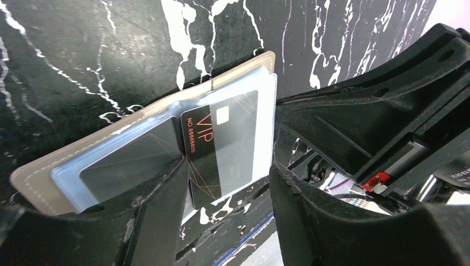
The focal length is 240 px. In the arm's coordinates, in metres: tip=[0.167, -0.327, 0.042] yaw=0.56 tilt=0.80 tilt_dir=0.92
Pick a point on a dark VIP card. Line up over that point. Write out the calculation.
Dark VIP card: pixel (219, 124)
Going straight down, the gripper lands at: (210, 152)
Error right in the image ≈ 0.008 m
Error up in the image ≈ 0.019 m
Image right, in the arm's axes = (cos(yaw), sin(yaw)) = (cos(0.56), sin(0.56)) = (0.847, 0.531)
Image up, in the arm's axes = (-sin(yaw), cos(yaw)) = (-0.531, 0.847)
Move = error right · image right + error up · image up = 0.008 · (0.847, 0.531) + 0.019 · (-0.531, 0.847) = (-0.003, 0.020) m
Target = tip + move = (0.167, -0.327) + (-0.003, 0.020) = (0.164, -0.307) m
Length of the move = √((-0.003)² + 0.020²) = 0.02022 m
Already lined up (within 0.02 m)? 0.02022 ≥ 0.02, so no
